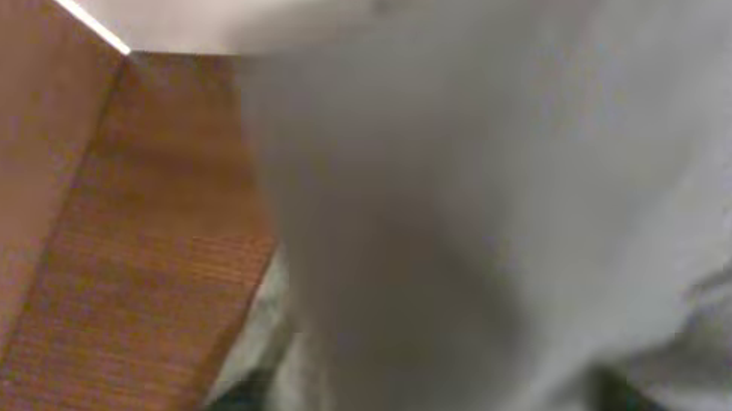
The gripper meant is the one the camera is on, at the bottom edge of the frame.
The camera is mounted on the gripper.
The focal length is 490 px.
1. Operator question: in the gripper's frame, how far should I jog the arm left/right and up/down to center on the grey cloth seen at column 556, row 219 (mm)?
65 millimetres to the right / 43 millimetres down
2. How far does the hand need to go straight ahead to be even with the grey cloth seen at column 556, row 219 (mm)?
about 165 millimetres
